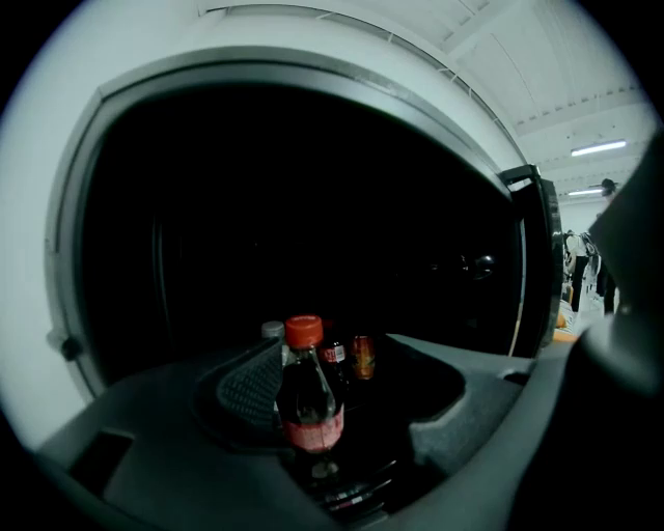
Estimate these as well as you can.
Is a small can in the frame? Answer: yes
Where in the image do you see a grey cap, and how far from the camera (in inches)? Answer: (271, 330), 9.5 in
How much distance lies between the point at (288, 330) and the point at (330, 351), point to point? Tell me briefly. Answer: distance from the point at (288, 330) to the point at (330, 351) is roughly 9.8 in
